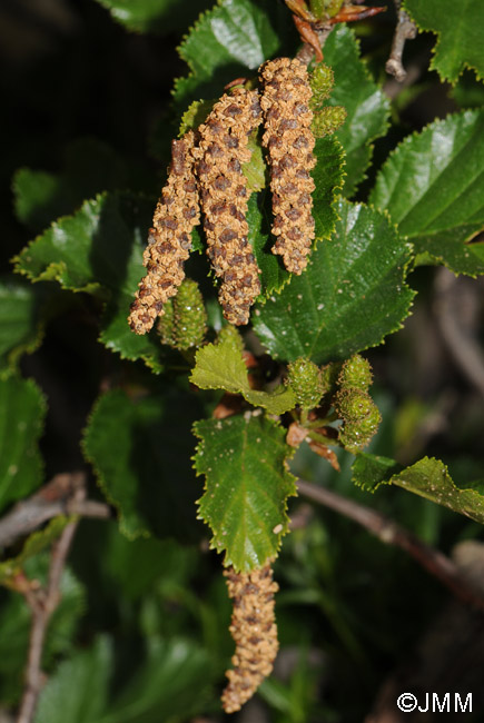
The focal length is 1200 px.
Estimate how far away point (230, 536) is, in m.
0.259
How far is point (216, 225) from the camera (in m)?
0.232
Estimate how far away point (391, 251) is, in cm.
26.6
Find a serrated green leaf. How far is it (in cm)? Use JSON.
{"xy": [100, 263], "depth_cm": 28.5}
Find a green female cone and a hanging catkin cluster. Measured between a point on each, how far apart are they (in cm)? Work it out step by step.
Green female cone: at (184, 318), depth ≈ 25.9 cm
Hanging catkin cluster: at (229, 194), depth ≈ 23.1 cm
Difference in the image plane ≈ 2.5 cm
Depth difference = 25.9 - 23.1 = 2.8 cm
Distance = √(difference in the image plane² + depth difference²) = √(2.5² + 2.8²) = 3.8 cm
